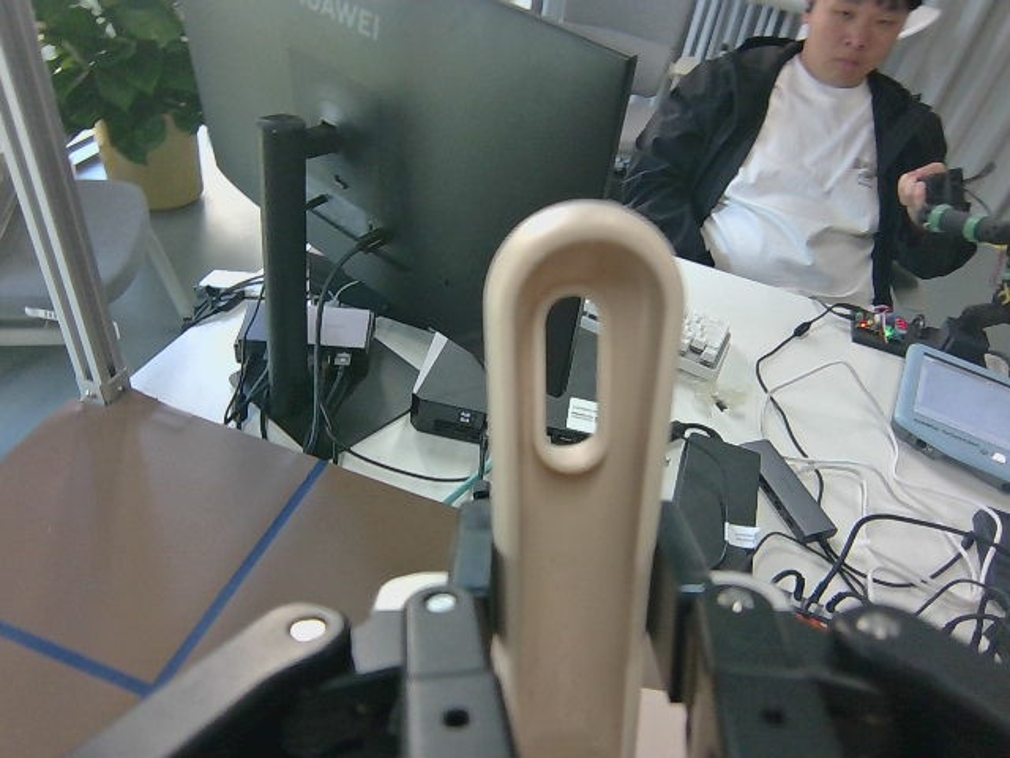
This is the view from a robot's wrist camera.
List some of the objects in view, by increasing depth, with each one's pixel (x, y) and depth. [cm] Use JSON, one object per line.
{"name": "black computer monitor", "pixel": [455, 122], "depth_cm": 58.2}
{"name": "black power adapter", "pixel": [717, 484], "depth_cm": 78.1}
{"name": "white keyboard", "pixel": [704, 345], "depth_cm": 96.1}
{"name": "blue tablet device", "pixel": [946, 405], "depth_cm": 96.8}

